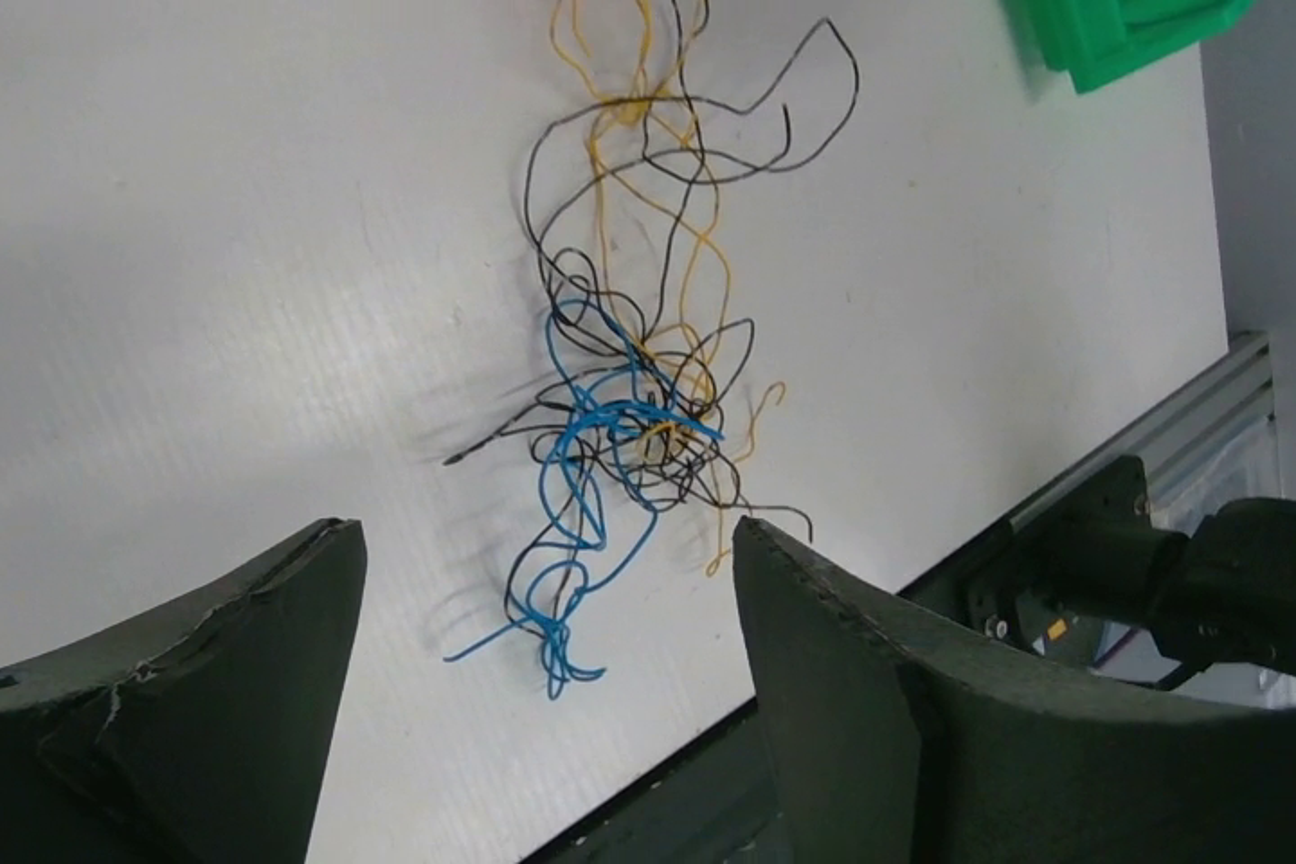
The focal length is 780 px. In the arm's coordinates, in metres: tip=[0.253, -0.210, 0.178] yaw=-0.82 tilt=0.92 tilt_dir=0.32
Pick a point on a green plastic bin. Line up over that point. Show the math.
Green plastic bin: pixel (1102, 36)
Spot straight below the gripper: (351, 467)
Error right in the picture ~ 0.383 m
Error up in the picture ~ 0.213 m
Picture right, in the arm's axes = (cos(yaw), sin(yaw)) = (cos(-0.82), sin(-0.82)) = (0.682, -0.731)
Picture up, in the arm's axes = (-sin(yaw), cos(yaw)) = (0.731, 0.682)
Move = error right * picture right + error up * picture up = 0.383 * (0.682, -0.731) + 0.213 * (0.731, 0.682) = (0.417, -0.135) m
Target = tip + move = (0.253, -0.210) + (0.417, -0.135) = (0.670, -0.345) m
Length of the move = sqrt(0.417**2 + (-0.135)**2) = 0.438 m
Already lined up (within 0.02 m)? 0.438 >= 0.02, so no
